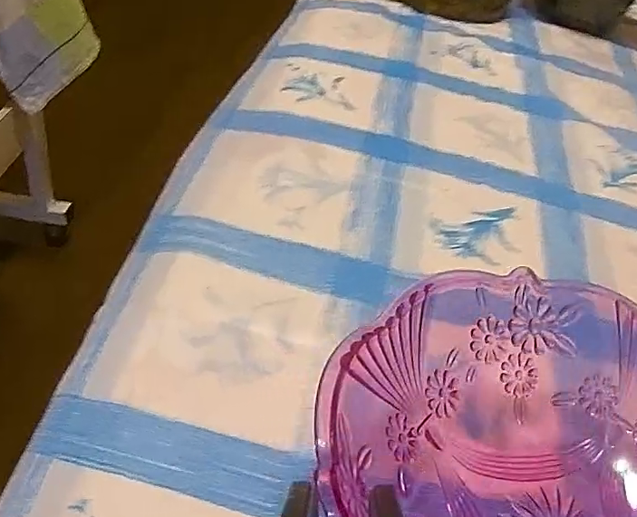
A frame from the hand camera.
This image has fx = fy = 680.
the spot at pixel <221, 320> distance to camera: 28.8 cm.
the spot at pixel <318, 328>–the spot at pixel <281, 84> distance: 21.9 cm.
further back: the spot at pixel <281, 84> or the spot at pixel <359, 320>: The spot at pixel <281, 84>.
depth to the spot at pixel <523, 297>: 22.5 cm.
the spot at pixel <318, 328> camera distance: 29.3 cm.
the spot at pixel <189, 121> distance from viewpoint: 126.3 cm.
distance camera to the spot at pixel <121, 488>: 22.2 cm.
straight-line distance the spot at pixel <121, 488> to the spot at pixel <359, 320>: 12.8 cm.
